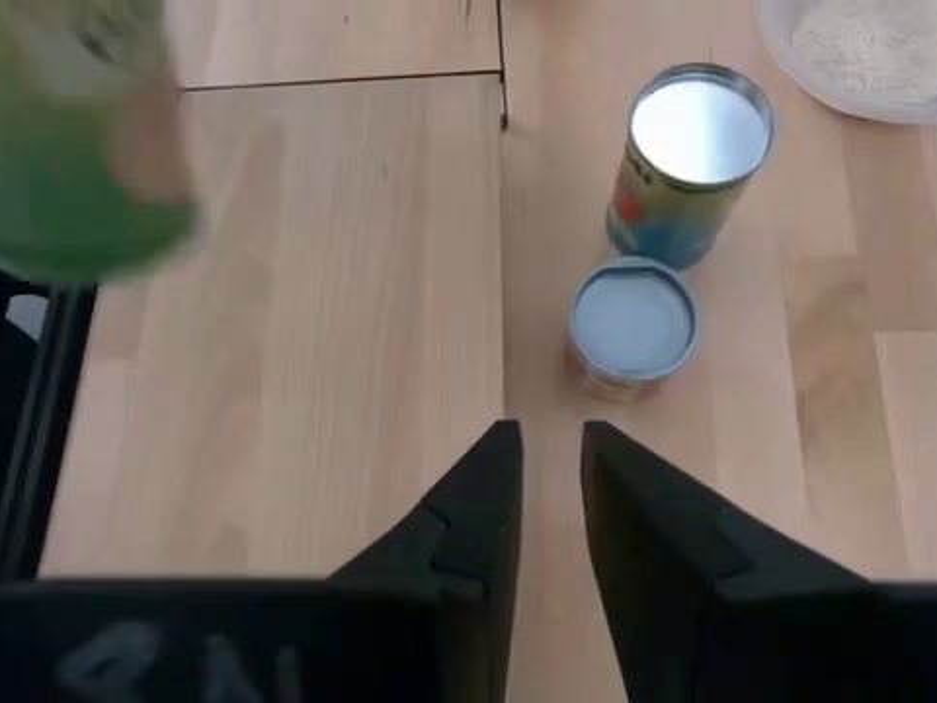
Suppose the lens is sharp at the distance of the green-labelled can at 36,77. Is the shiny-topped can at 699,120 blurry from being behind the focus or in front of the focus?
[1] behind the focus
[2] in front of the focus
1
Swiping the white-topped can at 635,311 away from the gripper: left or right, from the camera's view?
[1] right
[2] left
1
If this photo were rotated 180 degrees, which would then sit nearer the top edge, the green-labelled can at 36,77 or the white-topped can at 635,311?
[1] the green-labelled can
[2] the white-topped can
2
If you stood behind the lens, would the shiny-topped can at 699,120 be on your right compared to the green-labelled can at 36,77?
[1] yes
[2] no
1
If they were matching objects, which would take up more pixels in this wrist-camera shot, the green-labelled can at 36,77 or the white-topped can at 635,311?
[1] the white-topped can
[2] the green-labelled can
2
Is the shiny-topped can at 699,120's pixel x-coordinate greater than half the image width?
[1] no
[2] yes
2
